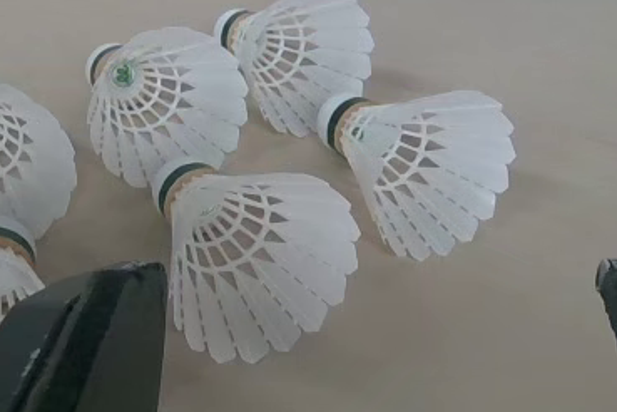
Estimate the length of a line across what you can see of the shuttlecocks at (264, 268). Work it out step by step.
Physical span ≈ 5.6 cm
Edge pixels: (264, 175), (264, 355)
Span in the image = 355 − 175 = 180 px
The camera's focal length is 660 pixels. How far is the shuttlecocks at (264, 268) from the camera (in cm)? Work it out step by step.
Distance = focal length × physical span / span in the image = 660 × 5.6 / 180 = 20.5 cm
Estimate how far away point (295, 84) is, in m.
0.274
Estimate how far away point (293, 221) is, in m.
0.196
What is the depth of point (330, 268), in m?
0.193
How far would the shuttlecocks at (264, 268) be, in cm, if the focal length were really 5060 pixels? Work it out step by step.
Distance = focal length × physical span / span in the image = 5060 × 5.6 / 180 = 157.4 cm
